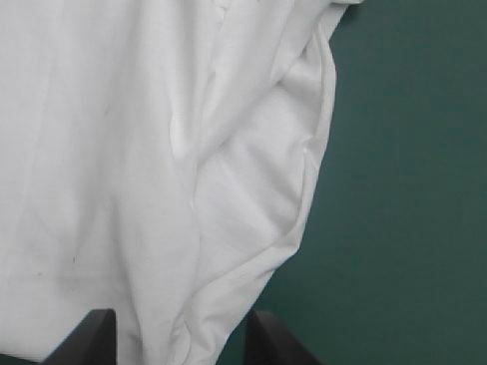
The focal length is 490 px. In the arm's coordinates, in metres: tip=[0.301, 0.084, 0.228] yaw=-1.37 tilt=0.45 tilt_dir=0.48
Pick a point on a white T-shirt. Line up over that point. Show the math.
White T-shirt: at (68, 159)
Spot straight below the gripper: (209, 296)
Offset right in the image ≈ -0.080 m
Offset up in the image ≈ 0.072 m
Image right, in the arm's axes = (cos(yaw), sin(yaw)) = (cos(-1.37), sin(-1.37)) = (0.199, -0.980)
Image up, in the arm's axes = (-sin(yaw), cos(yaw)) = (0.980, 0.199)
Move = offset right × image right + offset up × image up = -0.080 × (0.199, -0.980) + 0.072 × (0.980, 0.199) = (0.055, 0.093) m
New position = tip + move = (0.301, 0.084) + (0.055, 0.093) = (0.356, 0.177) m
Length of the move = √(0.055² + 0.093²) = 0.108 m
Lined up before moving (within 0.02 m)? 0.108 ≥ 0.02, so no
